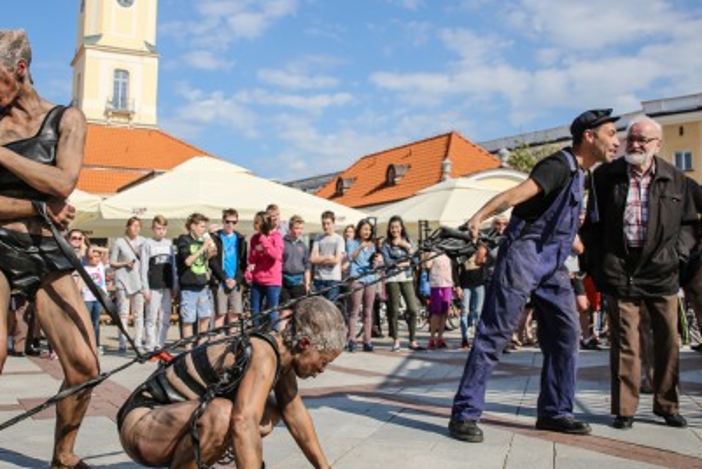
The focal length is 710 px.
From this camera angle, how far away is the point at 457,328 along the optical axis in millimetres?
15727

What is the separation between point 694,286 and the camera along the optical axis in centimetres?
649

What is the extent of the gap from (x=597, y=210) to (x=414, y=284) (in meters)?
6.25

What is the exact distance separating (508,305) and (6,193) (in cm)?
309

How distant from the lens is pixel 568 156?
4.92 meters

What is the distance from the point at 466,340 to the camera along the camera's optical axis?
11.4m

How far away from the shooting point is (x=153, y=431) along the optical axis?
2858mm

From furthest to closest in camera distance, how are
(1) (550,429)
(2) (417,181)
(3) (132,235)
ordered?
(2) (417,181), (3) (132,235), (1) (550,429)

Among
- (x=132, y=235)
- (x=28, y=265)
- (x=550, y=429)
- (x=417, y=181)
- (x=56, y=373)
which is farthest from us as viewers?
(x=417, y=181)

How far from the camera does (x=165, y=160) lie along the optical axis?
44309 millimetres

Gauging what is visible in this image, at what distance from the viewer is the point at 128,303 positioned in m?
10.8

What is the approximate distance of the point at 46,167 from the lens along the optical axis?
3.08 metres

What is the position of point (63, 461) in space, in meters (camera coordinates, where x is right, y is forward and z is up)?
(-1.43, 3.46, -1.13)

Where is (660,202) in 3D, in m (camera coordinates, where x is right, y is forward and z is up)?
(2.19, 5.24, 0.23)

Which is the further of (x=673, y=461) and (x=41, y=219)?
(x=673, y=461)

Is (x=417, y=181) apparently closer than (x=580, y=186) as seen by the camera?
No

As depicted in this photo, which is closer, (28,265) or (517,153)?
(28,265)

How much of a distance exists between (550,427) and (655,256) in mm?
1443

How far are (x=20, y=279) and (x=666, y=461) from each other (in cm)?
353

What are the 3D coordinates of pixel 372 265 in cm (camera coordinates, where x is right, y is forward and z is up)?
(31, 1092, -46)

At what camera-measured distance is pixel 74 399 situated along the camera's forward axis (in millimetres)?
3400

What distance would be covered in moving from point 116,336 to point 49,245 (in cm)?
1027

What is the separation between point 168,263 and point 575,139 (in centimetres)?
651
